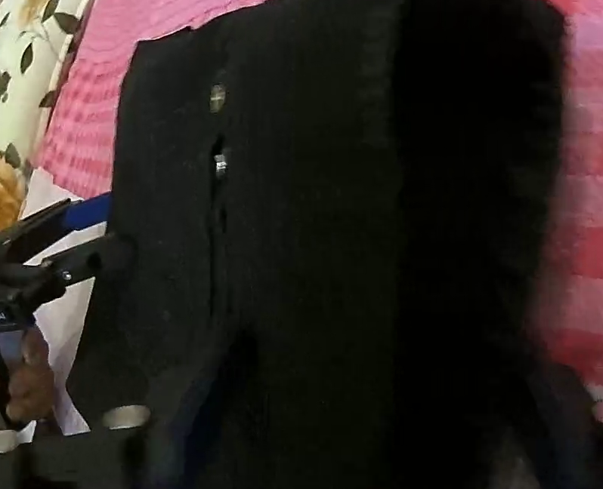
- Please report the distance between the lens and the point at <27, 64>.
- 67.6cm.
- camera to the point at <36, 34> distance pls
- 67.2cm.
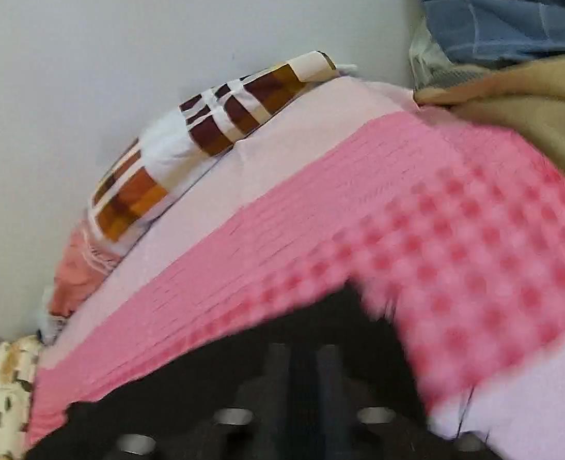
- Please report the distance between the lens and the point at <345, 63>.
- 62.5cm.
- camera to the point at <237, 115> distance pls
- 52.7cm.
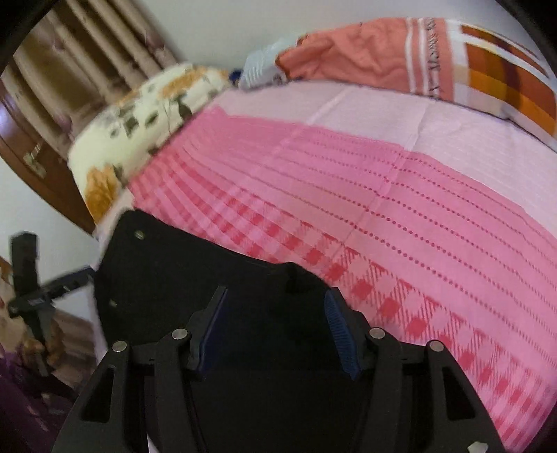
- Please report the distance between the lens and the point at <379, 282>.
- 14.7cm.
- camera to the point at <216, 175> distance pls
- 30.2cm.
